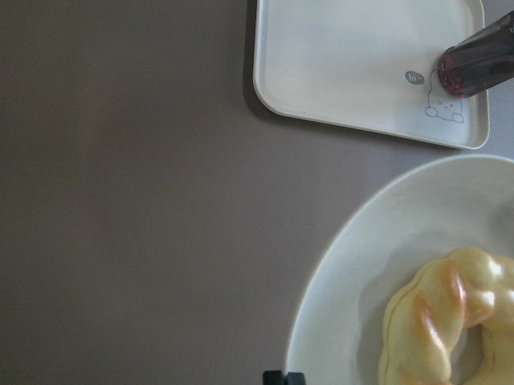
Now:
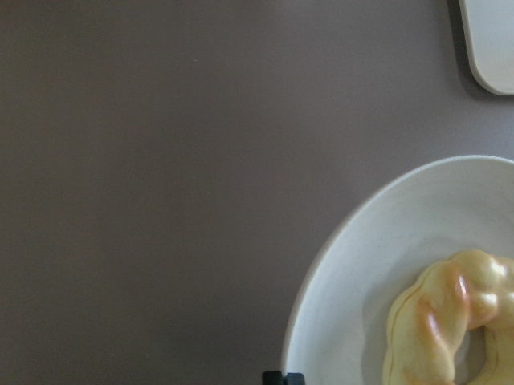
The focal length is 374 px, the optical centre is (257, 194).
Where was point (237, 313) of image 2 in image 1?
out of view
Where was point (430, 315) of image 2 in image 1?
moved
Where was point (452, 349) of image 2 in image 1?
moved
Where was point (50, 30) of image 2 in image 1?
out of view
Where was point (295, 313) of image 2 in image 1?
moved
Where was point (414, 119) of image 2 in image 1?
[203, 121]
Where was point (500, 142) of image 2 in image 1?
[294, 161]
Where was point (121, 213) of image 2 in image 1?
out of view
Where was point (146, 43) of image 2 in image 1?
out of view
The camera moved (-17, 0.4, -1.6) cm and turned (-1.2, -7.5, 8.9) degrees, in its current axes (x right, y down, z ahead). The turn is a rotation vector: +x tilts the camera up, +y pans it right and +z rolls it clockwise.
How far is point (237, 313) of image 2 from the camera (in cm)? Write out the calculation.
In image 1: out of view, so can't triangulate
Estimated depth ≈ 30.6 cm
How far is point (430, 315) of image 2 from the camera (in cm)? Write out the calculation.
In image 1: it moved, so can't triangulate
Estimated depth ≈ 17.9 cm
